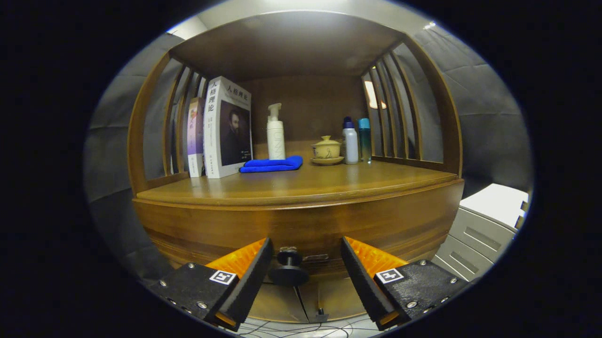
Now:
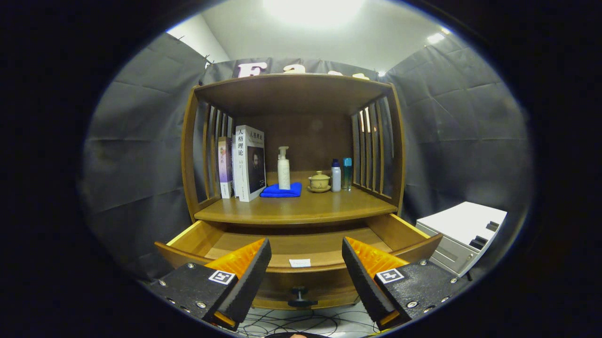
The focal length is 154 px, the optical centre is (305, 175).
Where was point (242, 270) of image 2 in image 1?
on the gripper
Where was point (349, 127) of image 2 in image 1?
[360, 89]
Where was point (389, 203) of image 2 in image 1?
[440, 171]
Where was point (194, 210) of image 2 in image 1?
[137, 189]
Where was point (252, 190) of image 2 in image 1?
[226, 162]
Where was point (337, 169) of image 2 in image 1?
[352, 131]
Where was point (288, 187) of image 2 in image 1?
[281, 157]
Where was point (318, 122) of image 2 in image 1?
[320, 83]
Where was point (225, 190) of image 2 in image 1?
[193, 166]
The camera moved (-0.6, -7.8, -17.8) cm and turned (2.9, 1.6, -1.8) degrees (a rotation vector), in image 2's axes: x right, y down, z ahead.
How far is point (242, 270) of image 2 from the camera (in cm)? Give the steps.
Match in image 1: it moves with the camera, so can't triangulate
Depth by eye ≈ 8.1 cm
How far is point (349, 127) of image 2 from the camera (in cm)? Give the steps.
Match in image 1: (360, 89)
Lens distortion: too large to triangulate
Depth by eye ≈ 66.1 cm
